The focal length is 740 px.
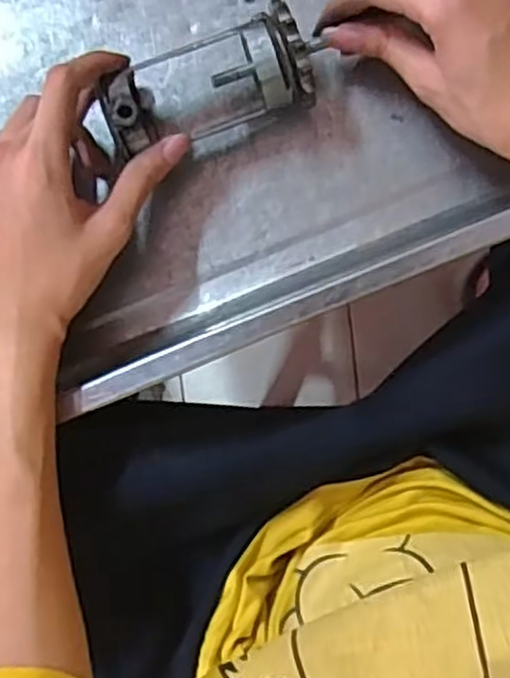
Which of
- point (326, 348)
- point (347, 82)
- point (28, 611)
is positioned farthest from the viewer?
point (326, 348)

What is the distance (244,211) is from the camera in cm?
42.8

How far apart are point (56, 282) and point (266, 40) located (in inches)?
6.34

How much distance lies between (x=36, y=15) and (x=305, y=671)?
1.267 feet

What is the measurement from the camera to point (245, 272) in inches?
16.91

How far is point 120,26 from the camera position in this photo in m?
0.430

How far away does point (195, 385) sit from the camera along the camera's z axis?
2.776ft

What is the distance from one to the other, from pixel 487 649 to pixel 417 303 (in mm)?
524

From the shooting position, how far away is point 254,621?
0.444 metres

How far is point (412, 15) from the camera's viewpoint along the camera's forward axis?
0.345 m

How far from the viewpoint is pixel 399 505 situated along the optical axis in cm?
46.4

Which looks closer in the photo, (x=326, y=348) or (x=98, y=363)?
(x=98, y=363)

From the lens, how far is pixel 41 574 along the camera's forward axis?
1.161 feet

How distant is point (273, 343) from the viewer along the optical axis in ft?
2.782

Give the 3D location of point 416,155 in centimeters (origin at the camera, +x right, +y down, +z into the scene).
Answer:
(9.2, -10.5, 42.0)

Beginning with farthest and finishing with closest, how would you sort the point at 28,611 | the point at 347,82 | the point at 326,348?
the point at 326,348 > the point at 347,82 > the point at 28,611

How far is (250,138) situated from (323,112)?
0.147 ft

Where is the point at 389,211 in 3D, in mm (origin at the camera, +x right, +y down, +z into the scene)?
(77, -73, 420)

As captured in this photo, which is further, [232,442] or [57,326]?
[232,442]

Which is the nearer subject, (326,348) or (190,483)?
(190,483)

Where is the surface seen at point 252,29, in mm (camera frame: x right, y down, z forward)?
(-1, -159, 375)

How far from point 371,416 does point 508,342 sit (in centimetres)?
9.3

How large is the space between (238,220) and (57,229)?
0.111 m
